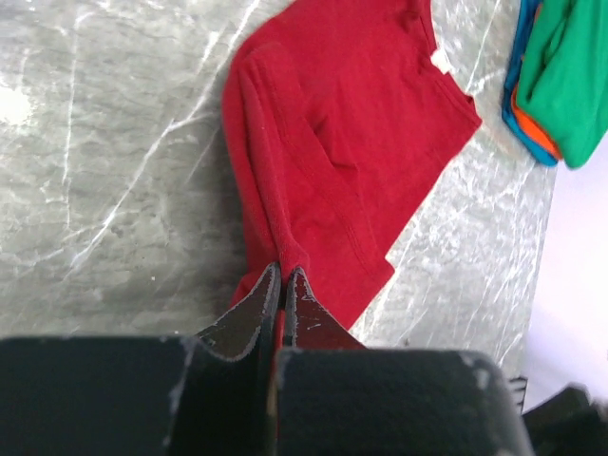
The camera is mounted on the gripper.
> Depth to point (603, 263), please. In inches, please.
26.8 in
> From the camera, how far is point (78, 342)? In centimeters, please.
3.4 cm
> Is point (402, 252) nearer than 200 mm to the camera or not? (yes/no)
no
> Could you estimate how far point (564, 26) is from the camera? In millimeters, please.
500 mm
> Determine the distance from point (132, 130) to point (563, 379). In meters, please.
0.834 m
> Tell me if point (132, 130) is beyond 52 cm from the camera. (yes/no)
no
